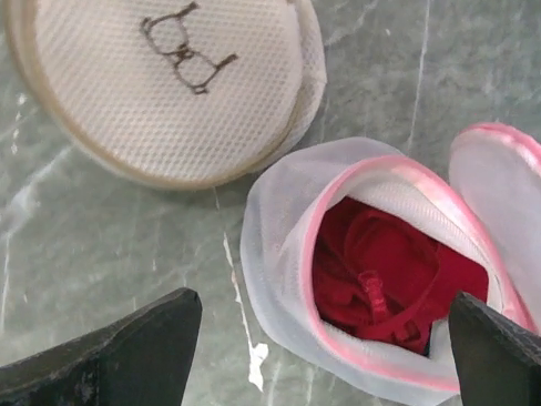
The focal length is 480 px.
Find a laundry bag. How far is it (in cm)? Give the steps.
Position in the image: (169, 61)
Endpoints: (26, 81), (325, 81)
Apparent span = 325 − 26 = 299 px
Real span ≈ 18.4 cm
Distance from the camera = focal length × real span / apparent span = 480 × 18.4 / 299 = 29.5 cm
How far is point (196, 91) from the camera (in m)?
0.290
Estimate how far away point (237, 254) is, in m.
0.335
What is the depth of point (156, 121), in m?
0.281
